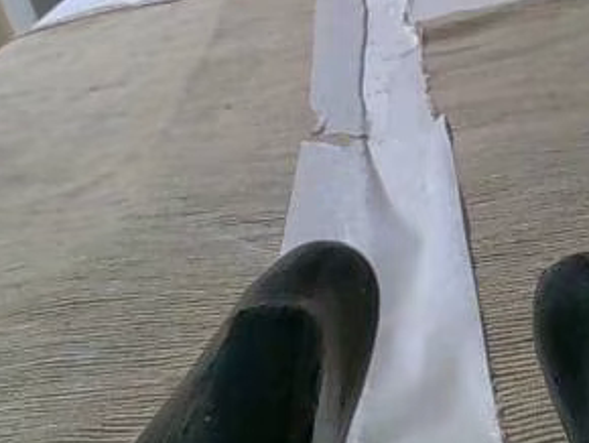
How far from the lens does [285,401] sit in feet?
0.230

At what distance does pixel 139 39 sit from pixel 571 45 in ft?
0.667

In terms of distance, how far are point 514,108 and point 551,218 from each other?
2.49 inches

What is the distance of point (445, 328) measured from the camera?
0.545 feet

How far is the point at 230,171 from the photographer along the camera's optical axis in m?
0.251

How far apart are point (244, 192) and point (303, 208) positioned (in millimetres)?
23

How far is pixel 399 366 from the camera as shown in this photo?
16.0 centimetres

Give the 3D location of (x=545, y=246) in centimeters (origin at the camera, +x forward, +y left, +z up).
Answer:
(18.0, -5.6, -0.6)

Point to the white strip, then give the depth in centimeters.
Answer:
[382,165], 23.3 centimeters

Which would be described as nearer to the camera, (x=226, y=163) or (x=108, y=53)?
(x=226, y=163)

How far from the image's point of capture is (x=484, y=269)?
0.587ft

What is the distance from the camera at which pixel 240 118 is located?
0.283 m

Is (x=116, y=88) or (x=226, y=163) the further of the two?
(x=116, y=88)

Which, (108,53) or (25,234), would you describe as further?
(108,53)

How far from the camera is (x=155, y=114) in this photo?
0.303 m

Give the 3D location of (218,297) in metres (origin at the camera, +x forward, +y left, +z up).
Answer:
(0.195, 0.017, -0.018)

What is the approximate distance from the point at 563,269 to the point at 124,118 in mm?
232

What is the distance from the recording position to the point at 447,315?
0.555ft
